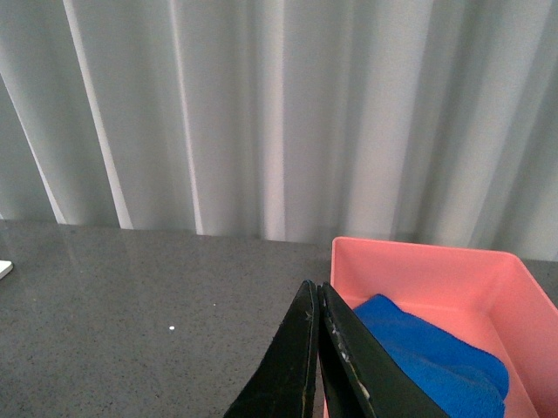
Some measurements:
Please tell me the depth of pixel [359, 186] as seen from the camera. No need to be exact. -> Approx. 62 cm.
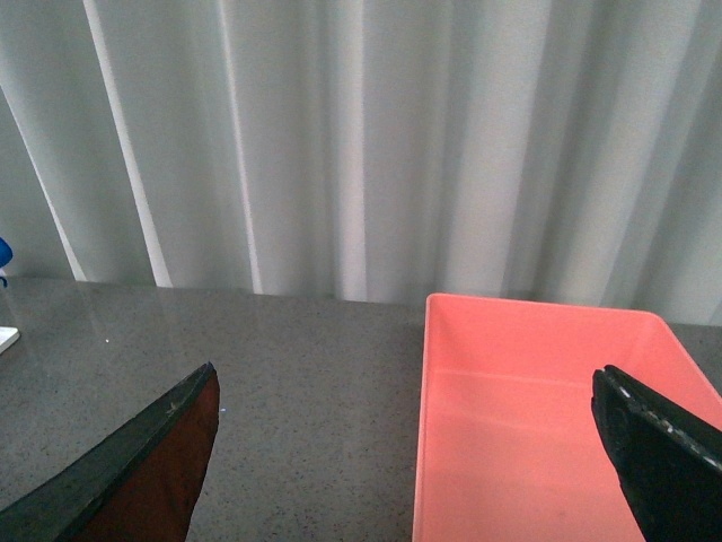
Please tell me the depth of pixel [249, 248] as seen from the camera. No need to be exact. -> Approx. 67 cm.
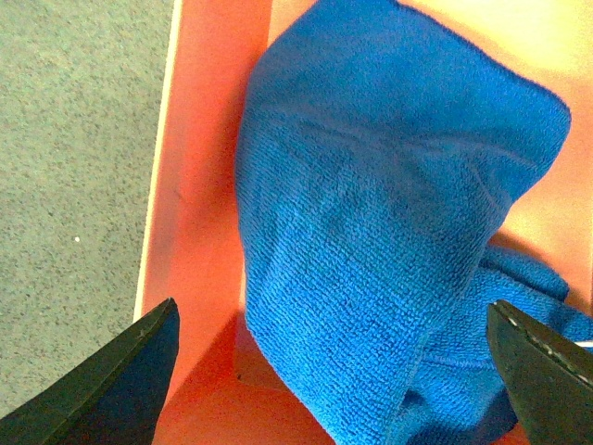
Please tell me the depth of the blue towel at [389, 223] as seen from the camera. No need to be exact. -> Approx. 16 cm.
